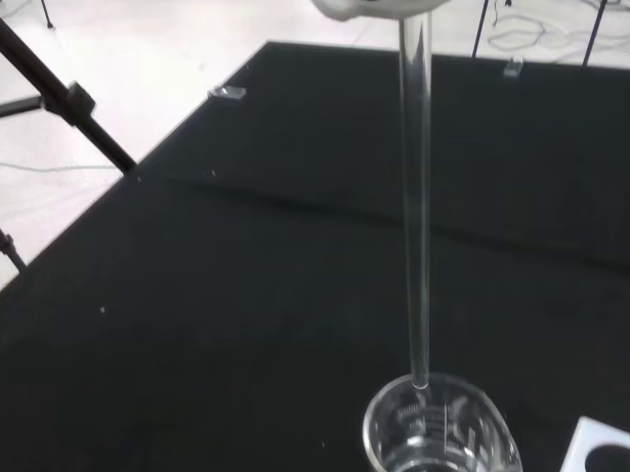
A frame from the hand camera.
[INFO] the point at (374, 341) distance from viewpoint: 464 millimetres
[INFO] the point at (485, 255) compared to the point at (98, 187), nearer: the point at (485, 255)
[INFO] the point at (605, 57) camera depth: 2198 millimetres
[INFO] camera-to-point at (604, 333) distance: 446 millimetres
[INFO] which farther the point at (239, 28) or the point at (565, 200): the point at (239, 28)
